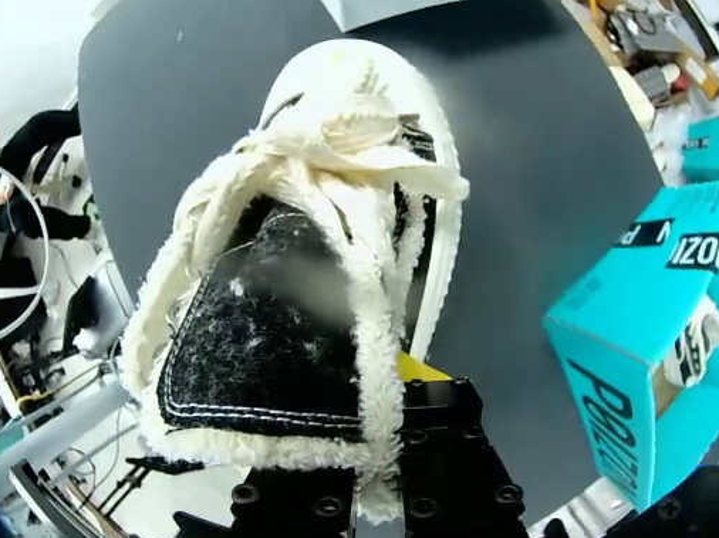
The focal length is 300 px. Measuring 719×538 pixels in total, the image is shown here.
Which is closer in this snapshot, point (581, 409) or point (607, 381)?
point (607, 381)

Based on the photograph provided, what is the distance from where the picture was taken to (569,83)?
0.24 m

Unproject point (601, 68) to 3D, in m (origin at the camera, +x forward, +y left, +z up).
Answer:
(0.230, -0.318, 0.260)

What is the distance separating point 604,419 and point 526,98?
1.207ft

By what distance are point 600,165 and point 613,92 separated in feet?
0.40

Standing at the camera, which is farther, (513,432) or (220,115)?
(513,432)

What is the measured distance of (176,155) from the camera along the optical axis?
0.26 meters

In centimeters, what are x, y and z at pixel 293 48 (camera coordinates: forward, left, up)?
(24.6, 7.4, 22.6)

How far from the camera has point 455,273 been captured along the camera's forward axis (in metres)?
0.27

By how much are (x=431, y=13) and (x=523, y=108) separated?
5.91 inches

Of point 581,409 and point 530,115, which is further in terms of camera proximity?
point 581,409

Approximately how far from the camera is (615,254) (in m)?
0.24

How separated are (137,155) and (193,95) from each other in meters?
0.10

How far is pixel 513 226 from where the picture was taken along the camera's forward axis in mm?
262

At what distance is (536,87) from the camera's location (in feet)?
0.79

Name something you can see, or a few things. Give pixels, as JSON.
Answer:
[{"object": "teal shoebox", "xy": [642, 334]}]

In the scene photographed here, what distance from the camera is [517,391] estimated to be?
0.928 ft

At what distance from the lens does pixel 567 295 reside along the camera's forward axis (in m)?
0.26
